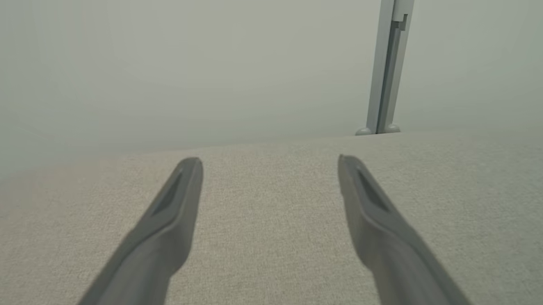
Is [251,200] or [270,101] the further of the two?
[270,101]

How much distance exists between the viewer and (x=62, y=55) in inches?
25.87

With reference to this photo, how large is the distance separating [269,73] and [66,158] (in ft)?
1.608

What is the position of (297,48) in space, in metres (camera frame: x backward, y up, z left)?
(-0.713, 0.220, -0.056)

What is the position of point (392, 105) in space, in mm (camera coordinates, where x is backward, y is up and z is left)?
(-816, 115, -293)

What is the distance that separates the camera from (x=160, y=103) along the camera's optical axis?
0.731 meters

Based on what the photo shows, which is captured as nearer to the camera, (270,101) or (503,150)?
(503,150)

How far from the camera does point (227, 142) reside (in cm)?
79.2

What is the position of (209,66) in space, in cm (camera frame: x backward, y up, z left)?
(-70.7, 18.1, 12.9)

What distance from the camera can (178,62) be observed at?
2.281 feet

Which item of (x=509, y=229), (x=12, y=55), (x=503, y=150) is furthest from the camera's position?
(x=12, y=55)

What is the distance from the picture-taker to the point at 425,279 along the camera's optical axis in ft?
0.215

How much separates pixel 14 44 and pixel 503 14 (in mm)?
1018

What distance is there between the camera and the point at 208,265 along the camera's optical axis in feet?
0.967

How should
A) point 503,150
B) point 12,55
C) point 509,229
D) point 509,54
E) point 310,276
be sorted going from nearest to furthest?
point 310,276, point 509,229, point 503,150, point 12,55, point 509,54

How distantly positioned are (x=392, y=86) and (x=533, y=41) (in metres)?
0.348

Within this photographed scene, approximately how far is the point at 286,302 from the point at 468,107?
0.786 metres

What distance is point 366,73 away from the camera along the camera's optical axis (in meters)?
0.761

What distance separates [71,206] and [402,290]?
404 millimetres

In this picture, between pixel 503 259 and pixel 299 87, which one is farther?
pixel 299 87

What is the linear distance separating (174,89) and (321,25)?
0.336m

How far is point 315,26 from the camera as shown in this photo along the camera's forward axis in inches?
27.37

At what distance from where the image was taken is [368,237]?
8.0 centimetres
